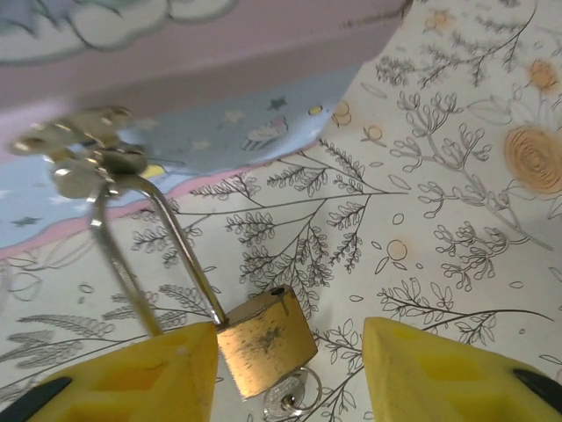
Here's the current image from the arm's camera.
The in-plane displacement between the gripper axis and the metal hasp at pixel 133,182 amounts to 0.04 metres to the left and 0.04 metres up.
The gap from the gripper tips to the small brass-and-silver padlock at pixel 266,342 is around 0.02 metres.
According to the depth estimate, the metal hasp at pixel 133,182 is 0.09 metres from the camera.
